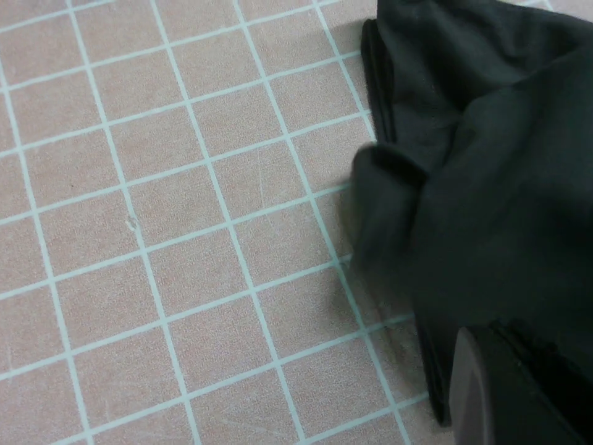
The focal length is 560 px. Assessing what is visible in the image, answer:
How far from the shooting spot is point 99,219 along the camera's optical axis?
0.299 m

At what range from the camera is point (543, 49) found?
33.5 cm

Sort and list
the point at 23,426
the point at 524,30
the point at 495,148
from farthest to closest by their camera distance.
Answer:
the point at 524,30
the point at 495,148
the point at 23,426

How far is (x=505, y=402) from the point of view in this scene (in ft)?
0.292

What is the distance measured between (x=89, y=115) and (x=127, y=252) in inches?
3.33

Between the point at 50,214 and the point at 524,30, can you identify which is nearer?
the point at 50,214

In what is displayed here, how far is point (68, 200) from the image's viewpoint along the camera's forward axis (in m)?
0.301

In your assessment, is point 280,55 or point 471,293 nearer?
point 471,293

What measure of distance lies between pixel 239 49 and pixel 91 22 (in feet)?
0.295

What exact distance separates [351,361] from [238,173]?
119 mm

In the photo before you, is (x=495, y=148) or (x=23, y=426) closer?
(x=23, y=426)

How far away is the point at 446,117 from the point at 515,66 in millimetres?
54

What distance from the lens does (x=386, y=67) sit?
337 millimetres

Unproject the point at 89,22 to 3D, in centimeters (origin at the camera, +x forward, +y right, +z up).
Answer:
(33.6, -12.4, 12.0)

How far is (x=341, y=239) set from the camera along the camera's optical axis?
30.5 cm

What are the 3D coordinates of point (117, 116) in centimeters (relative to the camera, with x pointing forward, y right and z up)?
(31.8, -10.2, 6.0)

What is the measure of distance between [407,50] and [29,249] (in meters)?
0.242

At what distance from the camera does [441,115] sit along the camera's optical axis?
0.328 meters

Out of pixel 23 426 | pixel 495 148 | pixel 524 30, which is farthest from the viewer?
pixel 524 30

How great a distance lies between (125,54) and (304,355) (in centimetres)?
20.3

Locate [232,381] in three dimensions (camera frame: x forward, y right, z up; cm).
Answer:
(27.8, -3.2, -7.9)

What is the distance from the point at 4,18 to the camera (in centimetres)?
33.3

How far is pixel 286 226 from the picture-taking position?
305 mm
